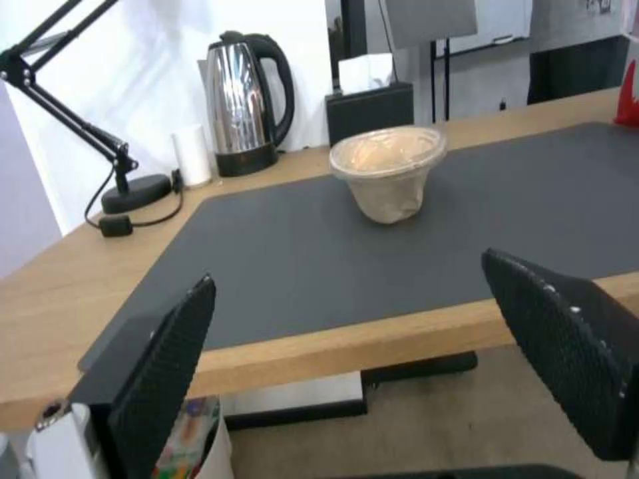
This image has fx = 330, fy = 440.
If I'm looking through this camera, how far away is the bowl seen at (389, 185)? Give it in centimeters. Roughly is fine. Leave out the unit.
36
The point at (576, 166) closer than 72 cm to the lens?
Yes.
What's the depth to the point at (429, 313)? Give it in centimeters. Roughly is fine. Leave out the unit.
26
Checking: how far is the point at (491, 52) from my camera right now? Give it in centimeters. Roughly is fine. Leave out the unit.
258
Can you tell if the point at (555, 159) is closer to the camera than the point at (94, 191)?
Yes.
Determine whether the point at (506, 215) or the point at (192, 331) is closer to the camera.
point at (192, 331)
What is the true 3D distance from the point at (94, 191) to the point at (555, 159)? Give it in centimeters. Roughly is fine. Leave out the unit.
110
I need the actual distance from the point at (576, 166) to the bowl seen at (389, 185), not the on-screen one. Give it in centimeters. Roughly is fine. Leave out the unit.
30
